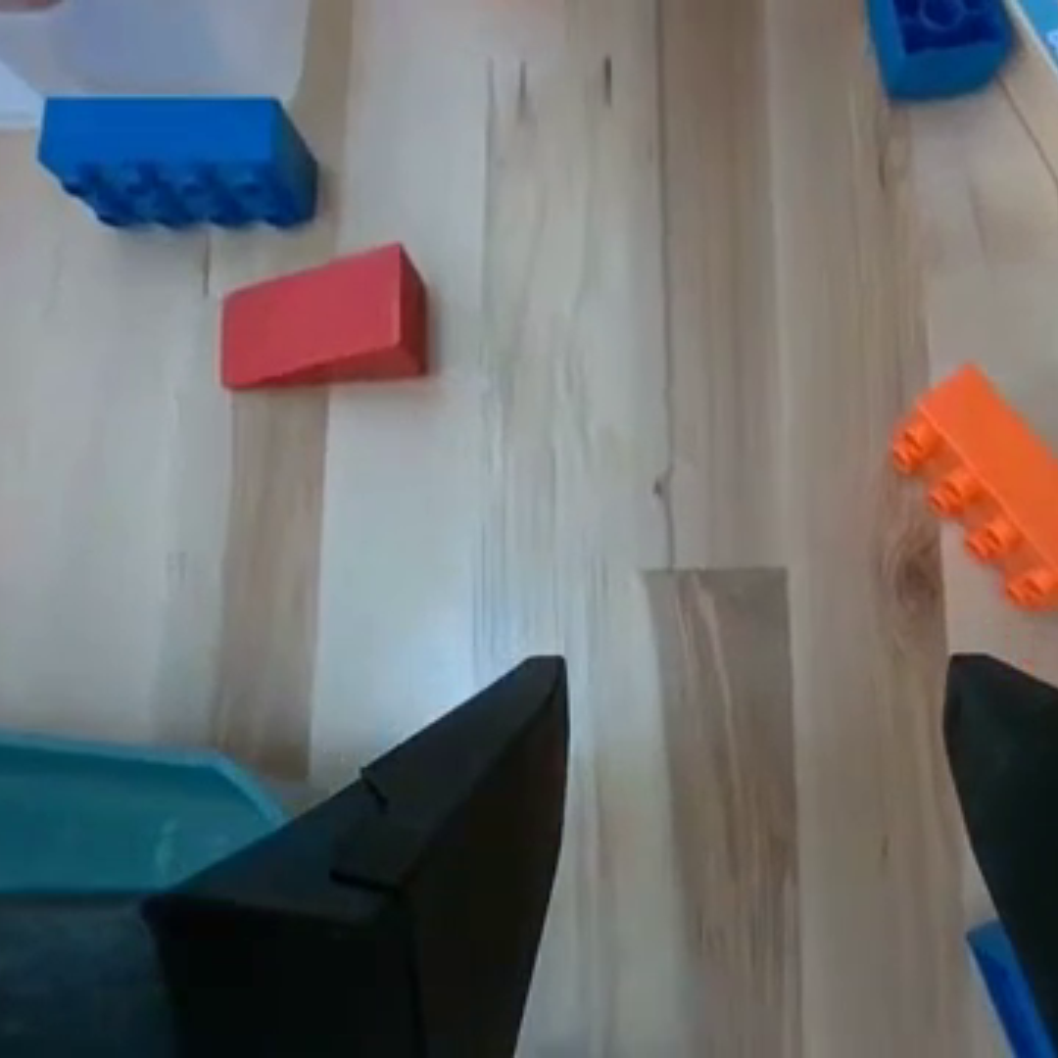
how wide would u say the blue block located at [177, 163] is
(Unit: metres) ~0.036 m
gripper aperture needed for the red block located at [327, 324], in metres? ~0.032 m
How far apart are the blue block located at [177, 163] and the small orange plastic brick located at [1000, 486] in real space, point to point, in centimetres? ~23.5 cm
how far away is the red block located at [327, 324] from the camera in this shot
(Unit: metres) ~0.262 m
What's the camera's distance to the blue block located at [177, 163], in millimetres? ~256 mm
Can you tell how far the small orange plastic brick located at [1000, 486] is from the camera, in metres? ~0.241 m
